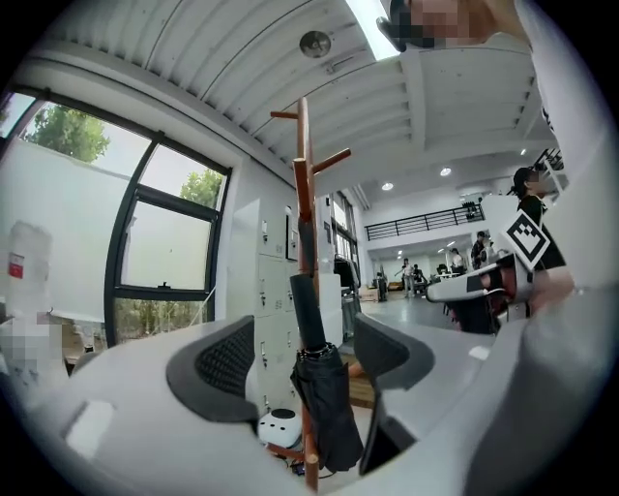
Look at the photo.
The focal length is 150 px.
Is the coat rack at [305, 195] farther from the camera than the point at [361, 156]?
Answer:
no
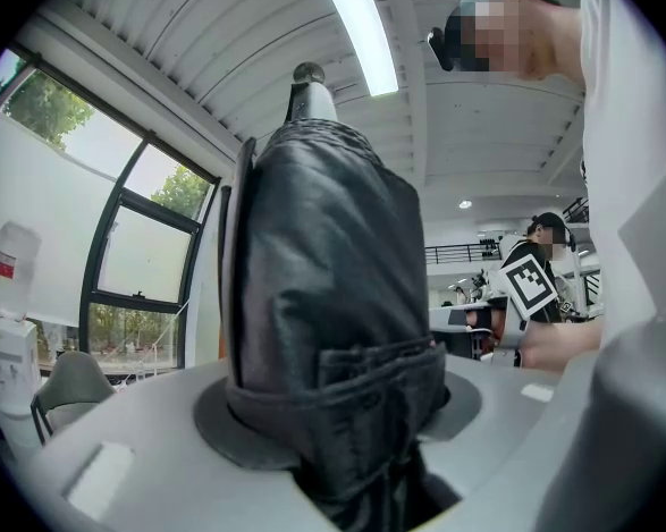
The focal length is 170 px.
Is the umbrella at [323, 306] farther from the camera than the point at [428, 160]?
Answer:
no
